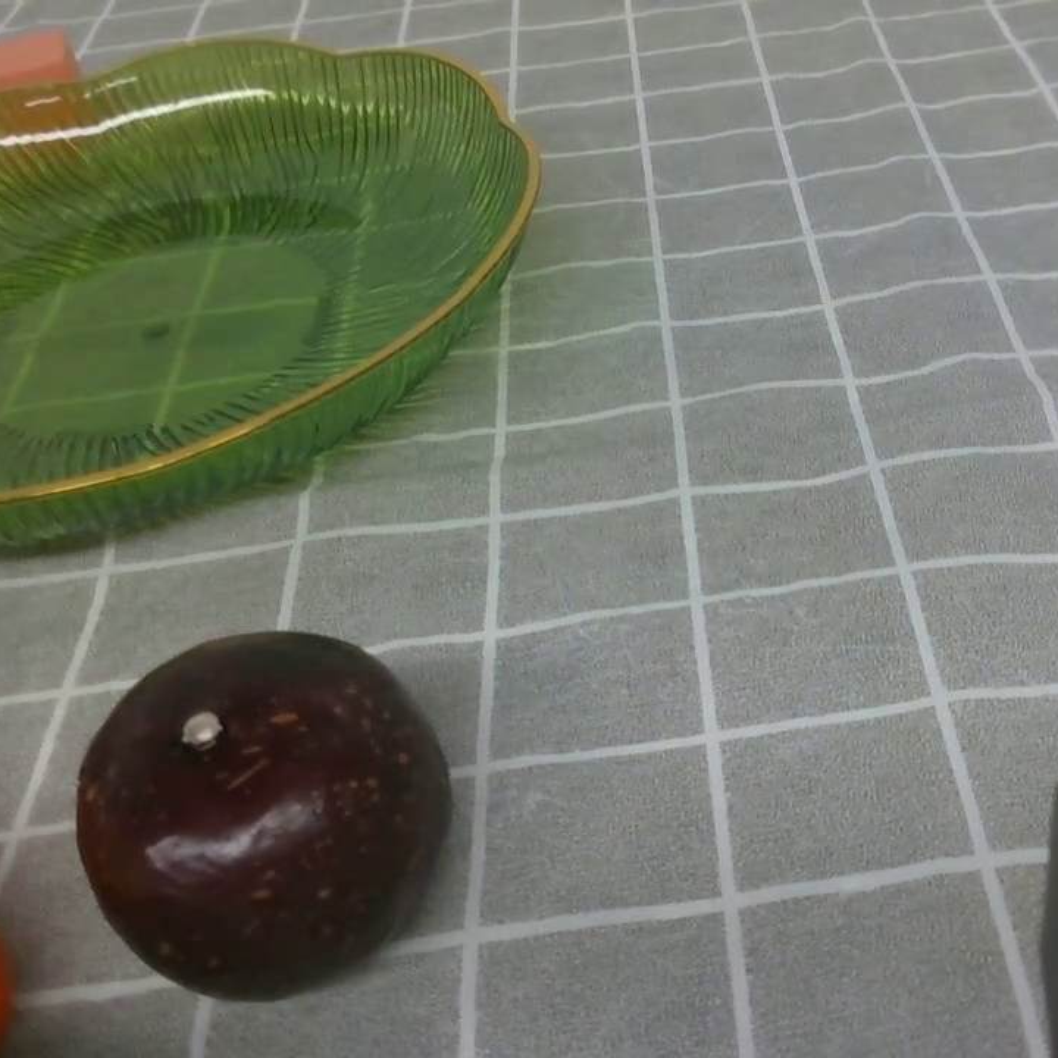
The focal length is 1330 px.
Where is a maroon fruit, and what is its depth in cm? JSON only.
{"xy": [263, 807], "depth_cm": 22.2}
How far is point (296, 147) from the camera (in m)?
0.470
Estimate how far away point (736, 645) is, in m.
0.303
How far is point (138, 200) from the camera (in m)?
0.466
